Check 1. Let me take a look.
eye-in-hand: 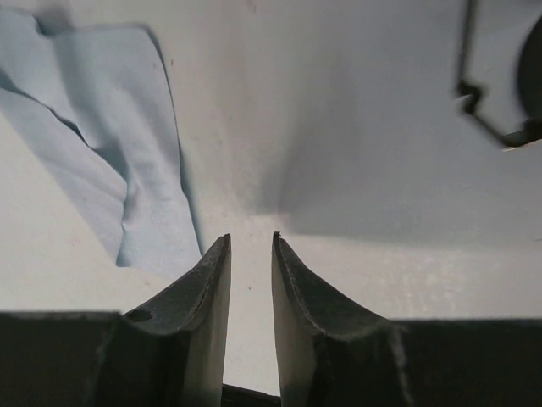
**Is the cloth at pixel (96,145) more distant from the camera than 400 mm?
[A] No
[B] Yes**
[A] No

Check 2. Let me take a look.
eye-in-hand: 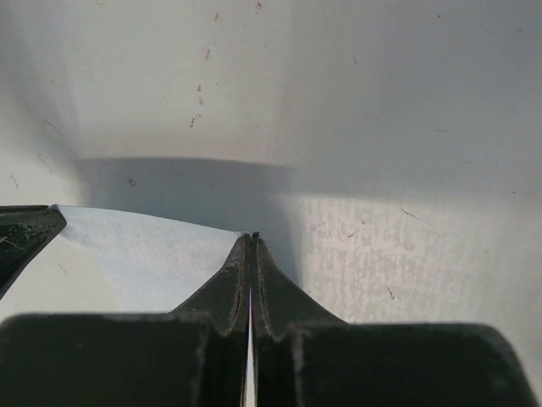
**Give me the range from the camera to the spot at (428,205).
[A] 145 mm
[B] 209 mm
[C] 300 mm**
[A] 145 mm

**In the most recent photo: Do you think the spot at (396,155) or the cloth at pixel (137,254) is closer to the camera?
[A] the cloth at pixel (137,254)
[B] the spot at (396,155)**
[B] the spot at (396,155)

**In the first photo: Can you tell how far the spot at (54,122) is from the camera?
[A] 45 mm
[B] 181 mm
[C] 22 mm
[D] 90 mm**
[B] 181 mm

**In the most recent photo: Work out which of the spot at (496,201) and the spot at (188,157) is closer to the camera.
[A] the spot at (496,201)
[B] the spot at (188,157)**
[A] the spot at (496,201)

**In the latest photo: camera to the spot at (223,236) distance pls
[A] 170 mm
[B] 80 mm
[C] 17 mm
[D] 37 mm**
[A] 170 mm

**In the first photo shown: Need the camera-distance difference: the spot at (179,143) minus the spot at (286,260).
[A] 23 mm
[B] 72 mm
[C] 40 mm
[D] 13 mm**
[C] 40 mm

